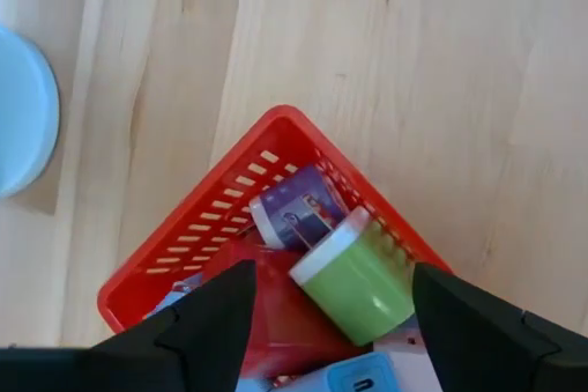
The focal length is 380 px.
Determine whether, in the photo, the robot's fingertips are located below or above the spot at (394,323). Above
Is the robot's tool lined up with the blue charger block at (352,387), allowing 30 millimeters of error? No
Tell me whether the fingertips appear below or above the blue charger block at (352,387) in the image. Above
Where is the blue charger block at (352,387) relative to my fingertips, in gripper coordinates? Right by 9 millimeters, down by 48 millimeters, forward by 6 millimeters
